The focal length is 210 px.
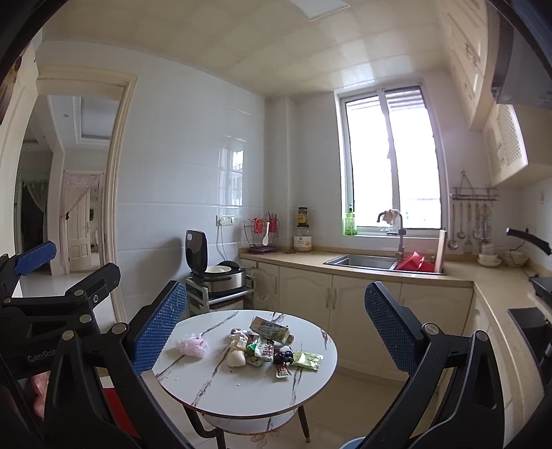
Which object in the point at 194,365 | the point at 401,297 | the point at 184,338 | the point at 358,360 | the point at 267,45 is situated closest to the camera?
the point at 194,365

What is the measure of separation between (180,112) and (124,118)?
1.541 feet

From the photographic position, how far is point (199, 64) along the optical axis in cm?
143.4

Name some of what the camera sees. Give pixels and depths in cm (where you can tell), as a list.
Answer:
- steel sink (359, 261)
- crumpled white wrapper (240, 337): 55.1 cm
- pink crumpled plastic bag (192, 345): 50.2 cm
- light green flat sachet (307, 360): 49.2 cm
- open black rice cooker (214, 269): 141.6 cm

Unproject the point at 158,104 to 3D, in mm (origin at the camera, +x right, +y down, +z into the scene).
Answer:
(-872, -888, 1258)

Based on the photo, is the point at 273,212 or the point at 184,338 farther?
the point at 273,212

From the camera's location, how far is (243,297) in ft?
4.809

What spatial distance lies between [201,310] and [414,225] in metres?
1.755

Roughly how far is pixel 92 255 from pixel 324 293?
3361 millimetres

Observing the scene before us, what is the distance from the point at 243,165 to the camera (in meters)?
1.880

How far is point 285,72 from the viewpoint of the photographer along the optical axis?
163.3cm

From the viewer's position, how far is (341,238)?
1809mm

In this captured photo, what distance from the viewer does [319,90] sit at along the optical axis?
6.248 feet

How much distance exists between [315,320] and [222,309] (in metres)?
0.632

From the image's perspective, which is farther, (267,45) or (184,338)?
(267,45)

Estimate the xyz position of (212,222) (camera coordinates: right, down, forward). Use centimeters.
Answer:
(-47.7, -0.1, 161.5)

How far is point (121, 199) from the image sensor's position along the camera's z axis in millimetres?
1099

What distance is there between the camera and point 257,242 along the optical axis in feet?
5.978
